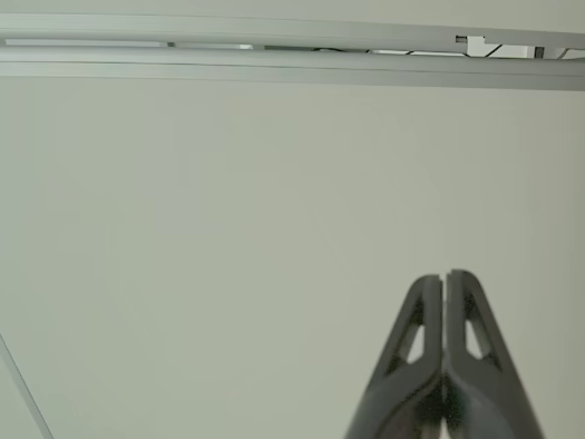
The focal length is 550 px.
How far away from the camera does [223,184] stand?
33.19 inches

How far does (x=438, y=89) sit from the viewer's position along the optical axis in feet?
2.30

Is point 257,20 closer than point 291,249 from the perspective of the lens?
Yes

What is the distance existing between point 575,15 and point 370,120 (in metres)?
0.29

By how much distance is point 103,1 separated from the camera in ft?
2.54

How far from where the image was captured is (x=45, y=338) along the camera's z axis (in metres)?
1.06

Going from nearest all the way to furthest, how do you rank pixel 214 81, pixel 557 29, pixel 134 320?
pixel 557 29 < pixel 214 81 < pixel 134 320

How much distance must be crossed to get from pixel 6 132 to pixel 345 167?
47.6 cm

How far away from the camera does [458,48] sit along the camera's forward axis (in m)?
0.68

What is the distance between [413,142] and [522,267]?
0.26m

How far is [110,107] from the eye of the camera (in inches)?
32.77

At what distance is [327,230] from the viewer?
33.00 inches

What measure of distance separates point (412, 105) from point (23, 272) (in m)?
0.68

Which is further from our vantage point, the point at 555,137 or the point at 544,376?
the point at 544,376

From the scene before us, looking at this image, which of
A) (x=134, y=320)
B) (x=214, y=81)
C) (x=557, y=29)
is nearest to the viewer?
(x=557, y=29)

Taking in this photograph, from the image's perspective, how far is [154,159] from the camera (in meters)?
0.85

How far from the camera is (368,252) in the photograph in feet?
2.75

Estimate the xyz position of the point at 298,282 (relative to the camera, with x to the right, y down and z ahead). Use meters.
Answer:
(0.009, 0.098, 0.892)

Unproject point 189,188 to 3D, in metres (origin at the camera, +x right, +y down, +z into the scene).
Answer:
(-0.142, -0.045, 0.859)

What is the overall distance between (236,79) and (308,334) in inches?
16.67

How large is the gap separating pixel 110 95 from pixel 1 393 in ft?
2.09

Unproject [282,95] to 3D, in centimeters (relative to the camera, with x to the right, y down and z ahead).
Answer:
(-1.1, -16.6, 76.2)

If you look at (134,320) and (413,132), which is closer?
(413,132)
